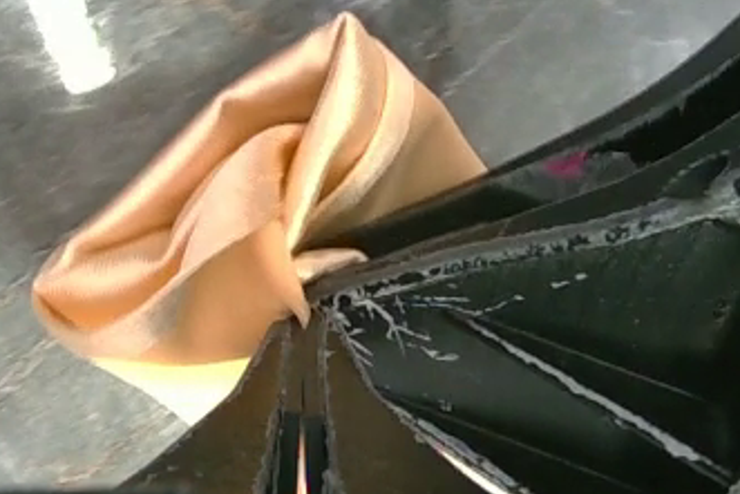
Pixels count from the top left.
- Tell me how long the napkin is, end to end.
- 0.08 m
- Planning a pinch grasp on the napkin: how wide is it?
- 0.03 m
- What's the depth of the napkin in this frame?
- 0.14 m
